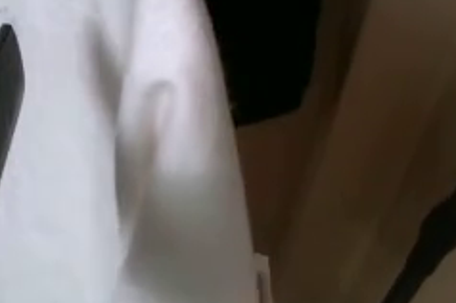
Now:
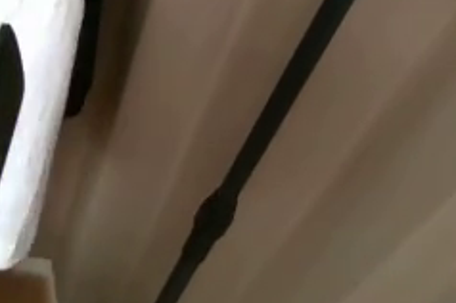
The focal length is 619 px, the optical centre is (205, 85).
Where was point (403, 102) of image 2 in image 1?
out of view
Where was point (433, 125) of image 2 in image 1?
out of view
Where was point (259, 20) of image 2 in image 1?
out of view
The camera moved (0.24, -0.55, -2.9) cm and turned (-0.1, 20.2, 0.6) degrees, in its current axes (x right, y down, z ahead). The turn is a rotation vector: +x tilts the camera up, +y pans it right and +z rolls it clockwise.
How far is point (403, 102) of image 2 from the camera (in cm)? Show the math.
In image 1: out of view, so can't triangulate
Depth by eye ≈ 72.0 cm
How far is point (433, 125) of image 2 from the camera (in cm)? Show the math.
In image 1: out of view, so can't triangulate
Depth by eye ≈ 70.8 cm
